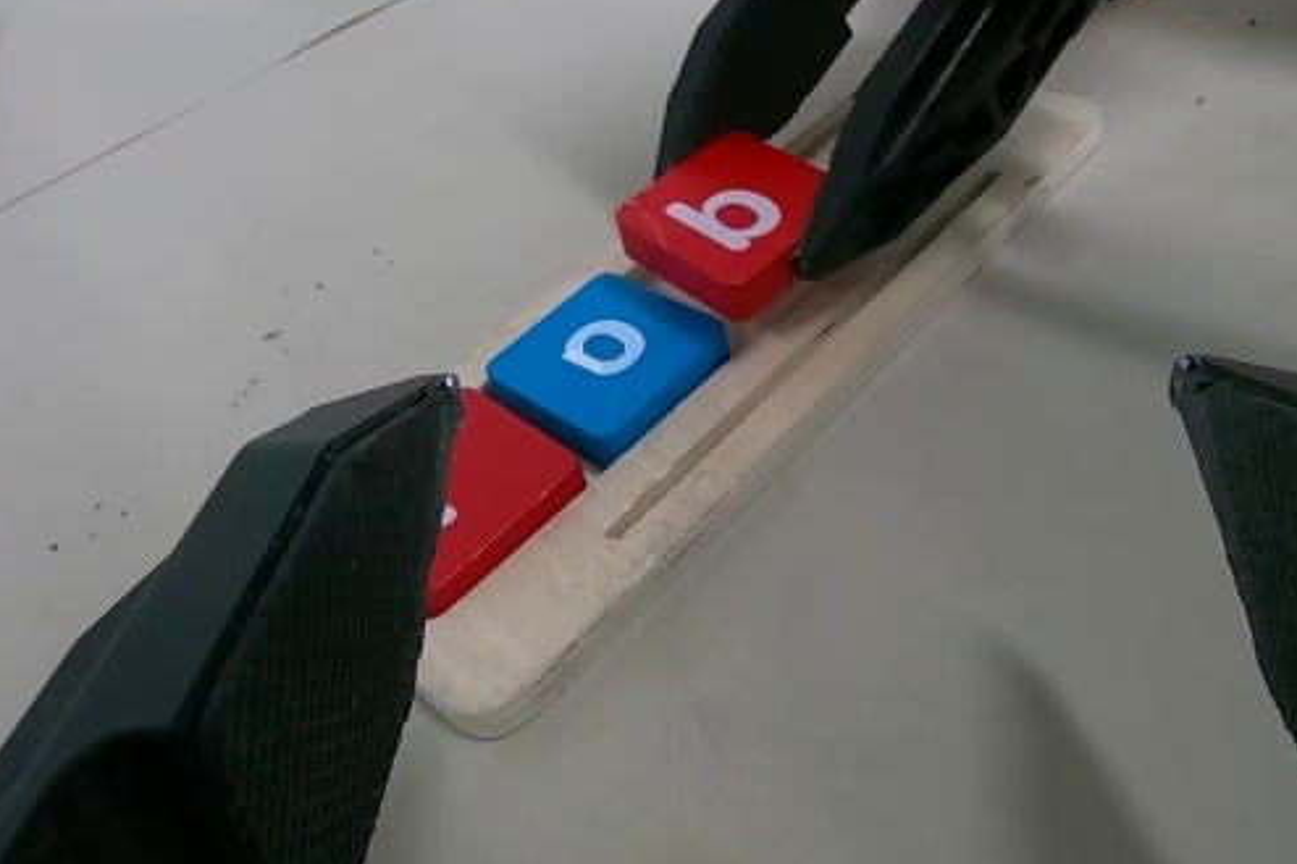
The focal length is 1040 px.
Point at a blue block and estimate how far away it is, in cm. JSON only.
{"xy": [615, 355], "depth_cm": 17.5}
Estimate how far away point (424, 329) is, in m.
0.203
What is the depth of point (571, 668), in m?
0.141
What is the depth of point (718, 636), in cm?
14.2
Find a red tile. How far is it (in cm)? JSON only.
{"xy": [715, 227], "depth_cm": 17.3}
